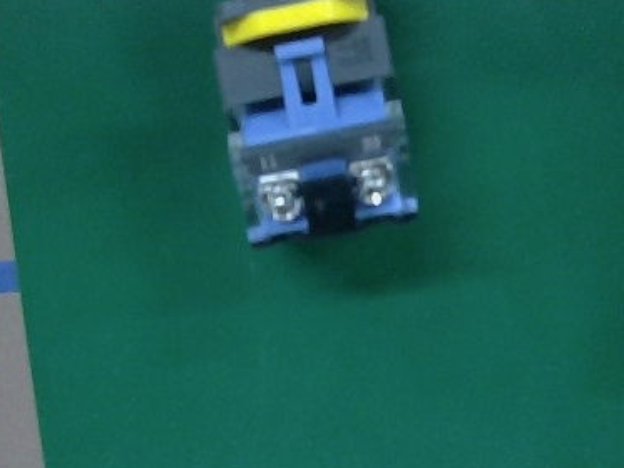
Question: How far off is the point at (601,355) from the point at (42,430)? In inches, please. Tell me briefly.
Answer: Around 4.7 inches.

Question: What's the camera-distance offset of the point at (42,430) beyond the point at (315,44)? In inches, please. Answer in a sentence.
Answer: My estimate is 1.4 inches.

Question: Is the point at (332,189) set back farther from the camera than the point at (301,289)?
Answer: no

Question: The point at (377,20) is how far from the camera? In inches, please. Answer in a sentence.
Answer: I'd say 5.2 inches.

